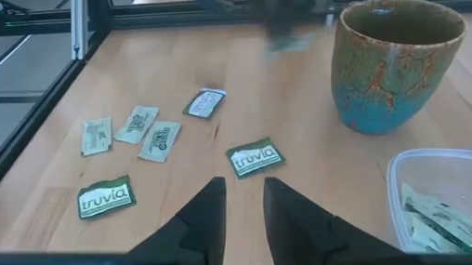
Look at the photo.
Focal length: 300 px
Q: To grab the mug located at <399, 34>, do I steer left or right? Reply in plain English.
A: Relative to the end effector, the mug falls on the right.
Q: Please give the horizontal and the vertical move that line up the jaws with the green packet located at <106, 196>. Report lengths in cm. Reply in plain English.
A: To point right at the green packet located at <106, 196>, I need to shift 12.0 centimeters left and 9.3 centimeters down.
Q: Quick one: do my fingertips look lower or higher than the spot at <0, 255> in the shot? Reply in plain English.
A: The fingertips are higher in the shot.
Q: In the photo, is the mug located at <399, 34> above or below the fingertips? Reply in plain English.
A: In the photo, the mug located at <399, 34> is above the fingertips.
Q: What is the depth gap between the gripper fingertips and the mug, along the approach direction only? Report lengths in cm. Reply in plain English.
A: The mug lies ahead of the gripper tips, along the gripper axis, by 22.4 centimeters.
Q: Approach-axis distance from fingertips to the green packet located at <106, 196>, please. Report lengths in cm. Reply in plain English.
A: Measured along the approach axis, the fingertips are short of the green packet located at <106, 196> by 15.8 centimeters.
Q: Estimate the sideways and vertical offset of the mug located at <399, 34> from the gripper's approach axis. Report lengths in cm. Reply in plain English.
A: In the gripper's frame, pointing the fingers straight at the mug located at <399, 34> calls for a shift of 17.0 centimeters right and 5.4 centimeters up.
